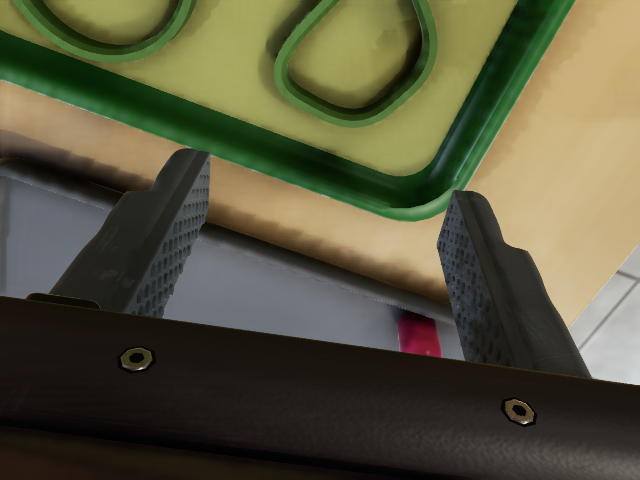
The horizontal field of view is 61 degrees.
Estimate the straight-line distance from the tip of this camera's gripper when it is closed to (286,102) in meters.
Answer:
0.055

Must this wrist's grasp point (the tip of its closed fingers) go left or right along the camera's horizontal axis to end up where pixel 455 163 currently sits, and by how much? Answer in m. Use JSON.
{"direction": "right", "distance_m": 0.047}

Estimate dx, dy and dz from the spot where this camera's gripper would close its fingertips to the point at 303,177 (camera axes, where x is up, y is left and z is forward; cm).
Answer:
(1.1, 0.9, 3.9)

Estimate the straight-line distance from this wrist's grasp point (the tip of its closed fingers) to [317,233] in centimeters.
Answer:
7.6

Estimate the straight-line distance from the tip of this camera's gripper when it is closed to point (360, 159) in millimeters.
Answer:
53

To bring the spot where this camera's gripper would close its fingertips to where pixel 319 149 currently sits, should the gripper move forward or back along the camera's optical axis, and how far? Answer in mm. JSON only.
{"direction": "forward", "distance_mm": 46}

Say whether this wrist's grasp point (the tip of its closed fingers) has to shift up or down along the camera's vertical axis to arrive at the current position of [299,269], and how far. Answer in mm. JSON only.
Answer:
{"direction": "down", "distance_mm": 25}

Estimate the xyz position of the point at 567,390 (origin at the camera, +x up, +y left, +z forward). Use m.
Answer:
(-0.021, -0.035, 0.077)

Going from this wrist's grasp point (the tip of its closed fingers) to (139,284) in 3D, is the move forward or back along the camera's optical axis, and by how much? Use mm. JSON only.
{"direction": "back", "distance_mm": 60}

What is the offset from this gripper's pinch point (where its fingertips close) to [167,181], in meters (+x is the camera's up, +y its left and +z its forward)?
(0.003, 0.041, -0.026)

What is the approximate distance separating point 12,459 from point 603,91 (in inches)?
8.38

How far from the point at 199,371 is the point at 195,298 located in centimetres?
19.0

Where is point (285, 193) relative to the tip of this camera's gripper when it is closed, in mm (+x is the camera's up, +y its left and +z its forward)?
(7, 17, 66)

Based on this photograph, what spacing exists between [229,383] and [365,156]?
0.152m

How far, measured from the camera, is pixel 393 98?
190mm

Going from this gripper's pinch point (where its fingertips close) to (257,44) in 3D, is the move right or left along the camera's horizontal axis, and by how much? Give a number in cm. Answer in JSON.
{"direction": "left", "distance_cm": 2.4}

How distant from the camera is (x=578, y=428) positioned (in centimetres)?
7.1

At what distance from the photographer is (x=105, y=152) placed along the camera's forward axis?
0.223m

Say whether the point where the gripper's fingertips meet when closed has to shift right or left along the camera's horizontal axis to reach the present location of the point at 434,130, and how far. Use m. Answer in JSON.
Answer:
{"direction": "right", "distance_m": 0.040}

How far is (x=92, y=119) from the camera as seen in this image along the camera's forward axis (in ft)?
0.707
